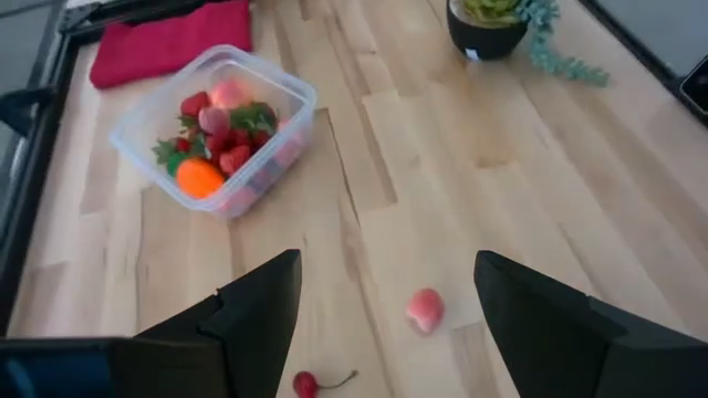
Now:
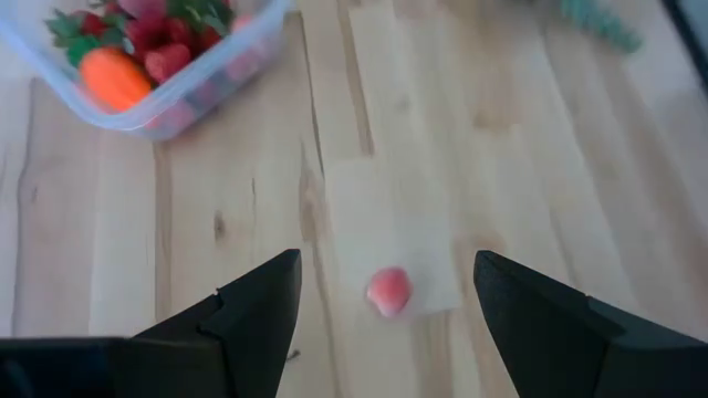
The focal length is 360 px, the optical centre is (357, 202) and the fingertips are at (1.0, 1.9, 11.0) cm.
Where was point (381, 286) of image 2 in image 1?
[417, 306]
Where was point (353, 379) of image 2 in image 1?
[406, 391]
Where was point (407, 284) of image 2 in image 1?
[439, 302]
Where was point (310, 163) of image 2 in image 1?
[347, 217]
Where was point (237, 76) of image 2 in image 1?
[284, 162]
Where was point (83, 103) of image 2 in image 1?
[180, 194]
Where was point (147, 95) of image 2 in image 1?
[222, 185]
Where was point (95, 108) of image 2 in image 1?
[187, 197]
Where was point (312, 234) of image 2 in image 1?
[356, 273]
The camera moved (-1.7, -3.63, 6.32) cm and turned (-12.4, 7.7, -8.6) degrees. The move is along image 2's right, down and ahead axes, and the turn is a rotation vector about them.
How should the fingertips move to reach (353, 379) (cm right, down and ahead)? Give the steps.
In image 1: (406, 391)
Lens distortion: small
With the camera's turn undone = (406, 391) rotated by (12.4, -7.7, 8.6) degrees = (335, 301)
Disparity in y = 301 - 379 = -78 px
Pixels from centre = 301 - 202 = 99 px
Depth = (focal length · move down - pixels from centre · move ahead) / disparity = (360 · (-3.63) - 99 · 6.32) / (-78) = (-1306.8 - 625.68) / (-78) = -1932.48 / (-78) = 24.8 cm
Right of the camera ≈ -0.3 cm
Down from the camera ≈ 12.4 cm
Offset = (right, down, depth) - fingertips = (-0.3, 12.4, 24.8) - (1.0, 1.9, 11.0) = (-1.3, 10.5, 13.8) cm
Would closing now pinch that exact spot? no
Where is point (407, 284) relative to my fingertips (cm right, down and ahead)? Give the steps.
In image 1: (439, 302)
Lens distortion: small
With the camera's turn undone = (439, 302) rotated by (12.4, -7.7, 8.6) degrees = (378, 228)
Disparity in y = 228 - 284 = -56 px
Pixels from centre = 228 - 202 = 26 px
Depth = (focal length · move down - pixels from centre · move ahead) / disparity = (360 · (-3.63) - 26 · 6.32) / (-56) = (-1306.8 - 164.32) / (-56) = -1471.12 / (-56) = 26.3 cm
Right of the camera = (x - centre x) · depth / focal length = (407 - 357) · 26.3 / 360 = 3.7 cm
Down from the camera = (y - centre y) · depth / focal length = (284 - 202) · 26.3 / 360 = 6.0 cm
Offset = (right, down, depth) - fingertips = (3.7, 6.0, 26.3) - (1.0, 1.9, 11.0) = (2.7, 4.1, 15.3) cm
Would closing now pinch that exact spot? no
